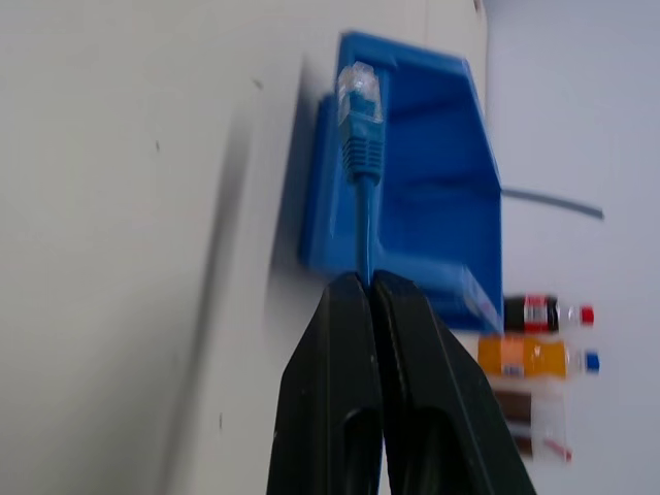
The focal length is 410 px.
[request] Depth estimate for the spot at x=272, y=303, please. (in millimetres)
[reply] 198
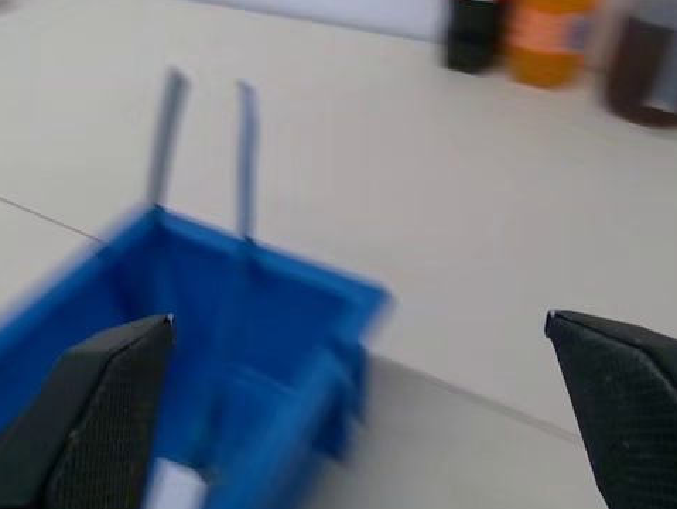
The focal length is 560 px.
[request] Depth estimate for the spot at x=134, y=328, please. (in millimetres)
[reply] 88
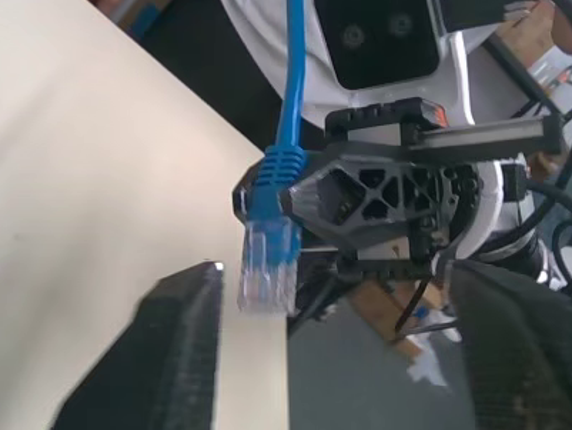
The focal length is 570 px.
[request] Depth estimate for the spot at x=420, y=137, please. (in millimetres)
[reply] 184
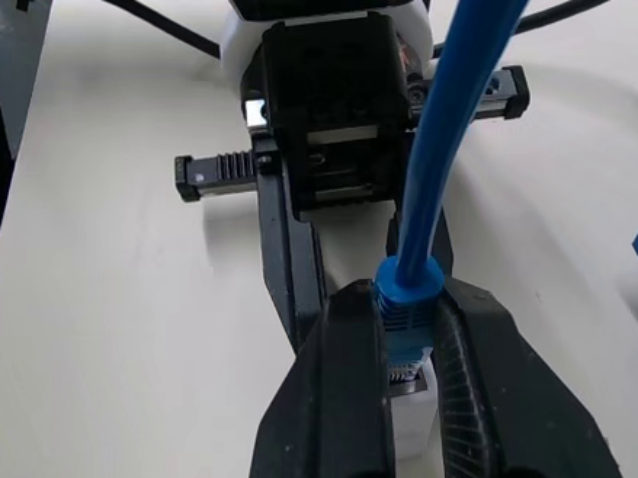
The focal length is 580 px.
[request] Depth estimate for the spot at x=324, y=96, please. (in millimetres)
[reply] 138
